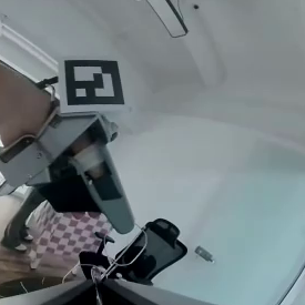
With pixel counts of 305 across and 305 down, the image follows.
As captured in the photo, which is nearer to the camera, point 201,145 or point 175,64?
point 201,145

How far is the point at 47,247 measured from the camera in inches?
42.57

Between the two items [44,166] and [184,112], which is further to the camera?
[184,112]

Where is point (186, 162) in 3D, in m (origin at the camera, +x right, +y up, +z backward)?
(0.452, -0.123, -2.280)

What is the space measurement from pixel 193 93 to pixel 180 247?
2493mm

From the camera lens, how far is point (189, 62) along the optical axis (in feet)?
9.43

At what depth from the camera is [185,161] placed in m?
2.30

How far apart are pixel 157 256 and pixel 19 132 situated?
1.60m

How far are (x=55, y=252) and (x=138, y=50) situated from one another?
3.43 metres

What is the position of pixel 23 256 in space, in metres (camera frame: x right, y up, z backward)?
(-1.238, -0.993, -1.089)

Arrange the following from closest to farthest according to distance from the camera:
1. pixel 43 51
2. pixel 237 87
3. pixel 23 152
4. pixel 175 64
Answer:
pixel 23 152, pixel 43 51, pixel 237 87, pixel 175 64

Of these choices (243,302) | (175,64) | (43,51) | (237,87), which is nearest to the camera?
(243,302)

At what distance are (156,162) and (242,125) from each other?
1.24 metres

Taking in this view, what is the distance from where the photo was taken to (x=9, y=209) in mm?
1695

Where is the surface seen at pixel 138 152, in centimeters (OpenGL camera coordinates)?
(-23.7, 0.4, -285.1)

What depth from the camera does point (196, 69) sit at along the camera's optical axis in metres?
2.92

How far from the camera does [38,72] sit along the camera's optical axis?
2266 mm

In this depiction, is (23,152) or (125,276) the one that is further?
(125,276)

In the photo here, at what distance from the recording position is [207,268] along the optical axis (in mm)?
1413

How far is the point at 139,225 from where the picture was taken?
6.712 feet

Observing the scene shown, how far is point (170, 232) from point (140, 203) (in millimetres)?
826

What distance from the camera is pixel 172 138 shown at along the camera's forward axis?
2.66 metres

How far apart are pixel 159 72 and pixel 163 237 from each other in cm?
299.9
